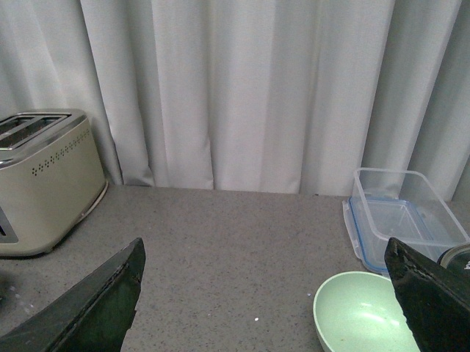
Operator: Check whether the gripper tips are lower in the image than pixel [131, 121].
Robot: yes
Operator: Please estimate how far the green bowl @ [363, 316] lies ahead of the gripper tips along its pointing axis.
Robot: around 16.3cm
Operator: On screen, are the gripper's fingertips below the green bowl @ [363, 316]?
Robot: no
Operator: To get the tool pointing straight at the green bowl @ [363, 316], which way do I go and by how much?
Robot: right: 15.9cm, down: 27.5cm
